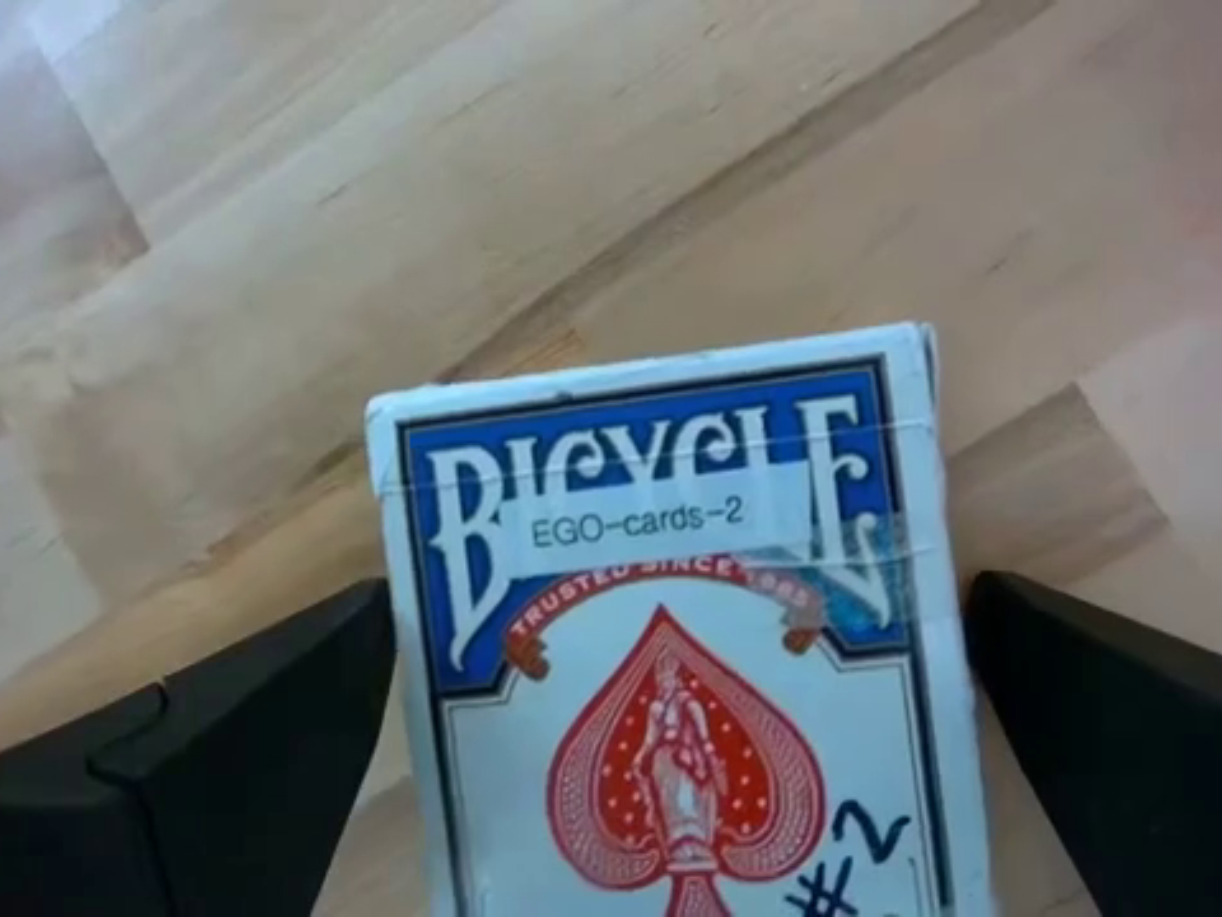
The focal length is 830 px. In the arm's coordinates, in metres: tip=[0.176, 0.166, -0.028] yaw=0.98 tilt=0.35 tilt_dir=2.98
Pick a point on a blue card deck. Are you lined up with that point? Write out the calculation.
Blue card deck: at (691, 709)
Spot straight below the gripper: (696, 610)
Error right in the image ≈ 0.001 m
Error up in the image ≈ -0.007 m
Image right, in the arm's axes = (cos(yaw), sin(yaw)) = (cos(0.98), sin(0.98)) = (0.557, 0.830)
Image up, in the arm's axes = (-sin(yaw), cos(yaw)) = (-0.830, 0.557)
Move = error right * image right + error up * image up = 0.001 * (0.557, 0.830) + (-0.007) * (-0.830, 0.557) = (0.006, -0.003) m
Target = tip + move = (0.176, 0.166) + (0.006, -0.003) = (0.182, 0.163) m
Distance to move = sqrt(0.006^2 + (-0.003)^2) = 0.007 m
Lined up (within 0.02 m)? 0.007 < 0.02, so yes
